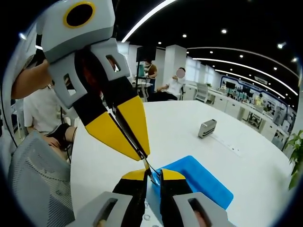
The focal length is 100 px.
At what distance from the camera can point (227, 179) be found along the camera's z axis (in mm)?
207

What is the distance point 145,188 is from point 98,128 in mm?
61

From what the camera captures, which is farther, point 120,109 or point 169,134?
point 169,134

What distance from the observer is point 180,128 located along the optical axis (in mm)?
485

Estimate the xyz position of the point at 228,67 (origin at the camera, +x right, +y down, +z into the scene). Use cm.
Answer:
(428.1, -294.9, 387.3)

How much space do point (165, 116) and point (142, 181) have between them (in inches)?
20.92

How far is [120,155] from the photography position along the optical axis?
29.3cm

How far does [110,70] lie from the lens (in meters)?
0.075

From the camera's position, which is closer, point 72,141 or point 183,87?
point 72,141

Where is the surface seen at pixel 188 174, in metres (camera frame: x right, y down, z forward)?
(0.099, 0.152, 0.236)

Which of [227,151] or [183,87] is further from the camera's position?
[183,87]

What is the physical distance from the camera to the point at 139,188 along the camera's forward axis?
0.065 m

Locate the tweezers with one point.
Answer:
[150,171]

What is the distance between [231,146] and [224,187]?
1.014 feet

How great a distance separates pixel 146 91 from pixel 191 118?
1848 mm

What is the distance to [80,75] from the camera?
0.065 m

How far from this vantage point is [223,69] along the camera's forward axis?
438.4cm

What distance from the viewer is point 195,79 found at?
4.706m
